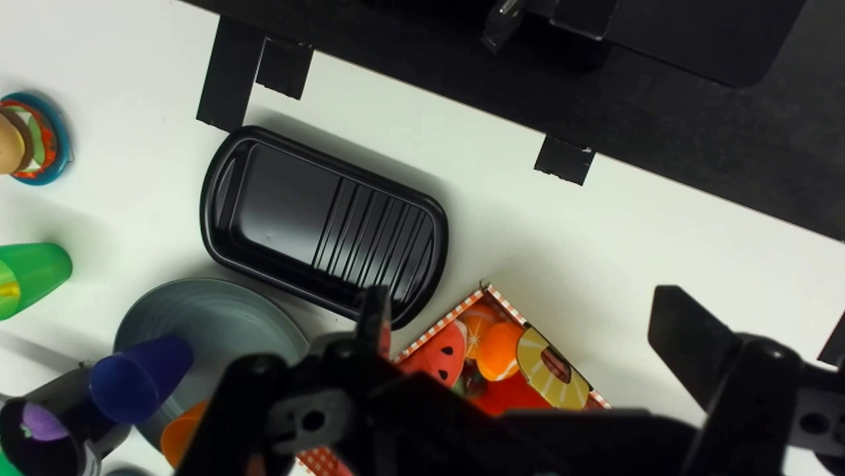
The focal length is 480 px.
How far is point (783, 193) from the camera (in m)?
1.15
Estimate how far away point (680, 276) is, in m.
0.48
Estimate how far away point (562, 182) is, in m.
0.47
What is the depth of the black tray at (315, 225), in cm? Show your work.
True size ≈ 26.0 cm
Edge pixels: (204, 182), (439, 277)
Apparent size = √((439 − 204)² + (277 − 182)²) = 253 px
Distance from the camera = focal length × true size / apparent size = 480 × 26.0 / 253 = 49.3 cm
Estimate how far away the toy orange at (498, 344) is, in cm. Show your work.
True size ≈ 5.2 cm
Edge pixels: (494, 381), (502, 322)
Apparent size = √((502 − 494)² + (381 − 322)²) = 60 px
Distance from the camera = focal length × true size / apparent size = 480 × 5.2 / 60 = 41.6 cm
